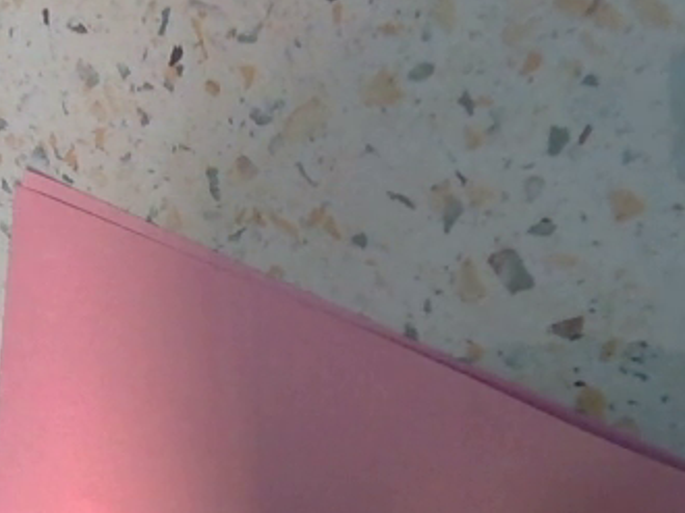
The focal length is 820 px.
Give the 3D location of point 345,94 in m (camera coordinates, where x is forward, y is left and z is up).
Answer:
(0.085, 0.000, 0.016)

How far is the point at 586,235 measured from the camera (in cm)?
7.5

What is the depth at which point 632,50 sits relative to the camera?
0.236ft

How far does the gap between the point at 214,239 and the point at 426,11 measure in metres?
0.034

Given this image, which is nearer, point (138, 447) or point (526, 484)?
point (526, 484)

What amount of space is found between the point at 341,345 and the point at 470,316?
0.015m

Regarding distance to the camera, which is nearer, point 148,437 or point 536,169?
point 536,169

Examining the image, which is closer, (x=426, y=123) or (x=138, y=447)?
(x=426, y=123)

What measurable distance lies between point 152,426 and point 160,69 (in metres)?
0.044

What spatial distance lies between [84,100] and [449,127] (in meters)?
0.047

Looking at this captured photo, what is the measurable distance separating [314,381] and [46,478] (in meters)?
0.050

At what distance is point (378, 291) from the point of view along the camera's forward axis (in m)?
0.086

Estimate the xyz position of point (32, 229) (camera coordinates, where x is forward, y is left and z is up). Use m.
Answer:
(0.109, 0.041, 0.004)

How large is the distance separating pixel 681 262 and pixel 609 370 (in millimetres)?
12

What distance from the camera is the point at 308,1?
0.086m

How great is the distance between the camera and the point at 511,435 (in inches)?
3.18

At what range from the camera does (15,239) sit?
0.363 feet

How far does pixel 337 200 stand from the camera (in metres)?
0.087

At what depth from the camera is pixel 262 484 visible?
96mm

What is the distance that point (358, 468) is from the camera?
0.089m

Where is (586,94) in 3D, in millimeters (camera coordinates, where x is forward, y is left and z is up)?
(74, -21, 14)
